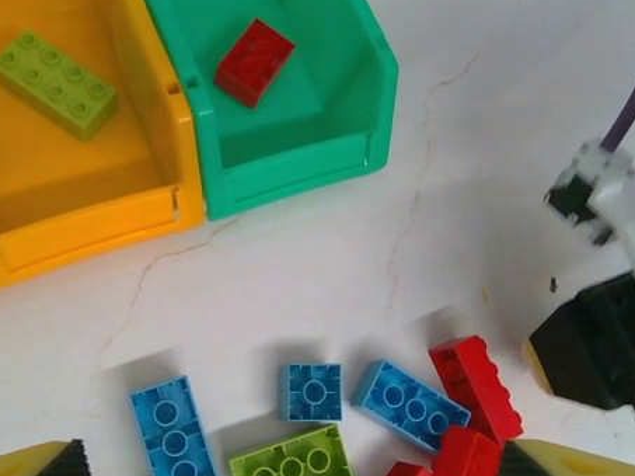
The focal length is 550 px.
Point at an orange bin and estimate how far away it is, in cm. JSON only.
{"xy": [70, 215], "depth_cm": 27.6}
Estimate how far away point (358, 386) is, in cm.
33.4
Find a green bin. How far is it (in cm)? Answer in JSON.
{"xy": [295, 159], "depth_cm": 31.5}
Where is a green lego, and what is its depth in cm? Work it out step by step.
Location: (53, 83)
Opposite edges: (38, 104), (71, 59)
Size in pixels = √((71 - 38)² + (104 - 59)²) = 56 px
Actual size ≈ 3.3 cm
Depth = focal length × actual size / size in pixels = 550 × 3.3 / 56 = 32.4 cm
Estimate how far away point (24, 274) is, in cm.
27.6
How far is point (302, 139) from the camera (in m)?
0.367
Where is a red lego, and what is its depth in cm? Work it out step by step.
Location: (255, 62)
Opposite edges: (230, 95), (275, 30)
Size in pixels = √((275 - 230)² + (95 - 30)²) = 79 px
Actual size ≈ 5.2 cm
Depth = focal length × actual size / size in pixels = 550 × 5.2 / 79 = 36.2 cm
